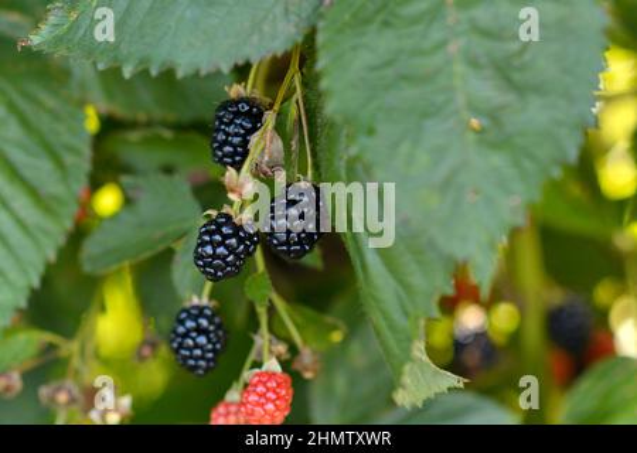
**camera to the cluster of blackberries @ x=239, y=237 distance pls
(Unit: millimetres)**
421mm

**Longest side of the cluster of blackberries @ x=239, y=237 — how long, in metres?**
0.080m

